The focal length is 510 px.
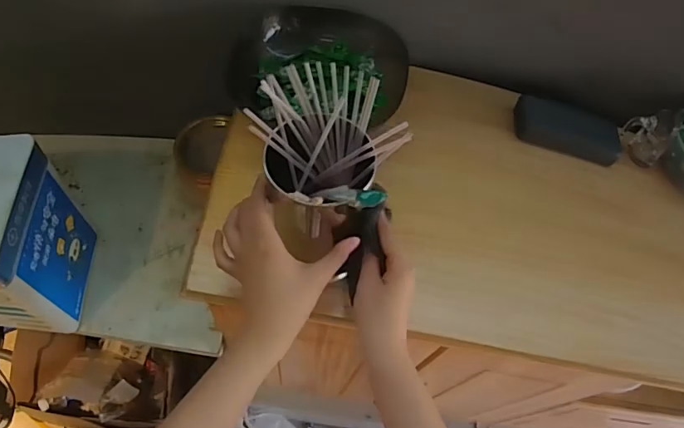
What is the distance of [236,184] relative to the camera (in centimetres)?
60.3

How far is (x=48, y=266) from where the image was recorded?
2.161 feet

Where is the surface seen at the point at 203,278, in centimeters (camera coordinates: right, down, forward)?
(-15.2, 6.9, 54.7)

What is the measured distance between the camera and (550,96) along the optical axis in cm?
65.9

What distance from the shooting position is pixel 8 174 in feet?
1.88

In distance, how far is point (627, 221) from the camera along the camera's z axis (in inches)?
25.12

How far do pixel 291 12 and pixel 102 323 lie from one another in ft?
1.90

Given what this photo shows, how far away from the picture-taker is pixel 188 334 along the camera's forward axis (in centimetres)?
79.6

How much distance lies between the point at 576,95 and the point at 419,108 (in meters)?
0.22

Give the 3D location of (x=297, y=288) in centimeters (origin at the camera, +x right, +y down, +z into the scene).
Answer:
(-3.9, 6.5, 44.1)

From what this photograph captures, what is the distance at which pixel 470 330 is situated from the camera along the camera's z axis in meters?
0.56

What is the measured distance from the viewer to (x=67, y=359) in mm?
1271

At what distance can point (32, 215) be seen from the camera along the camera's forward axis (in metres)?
0.61

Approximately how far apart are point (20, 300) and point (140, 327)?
0.23 metres

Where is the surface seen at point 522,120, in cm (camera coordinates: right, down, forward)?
(25.3, -13.9, 68.2)
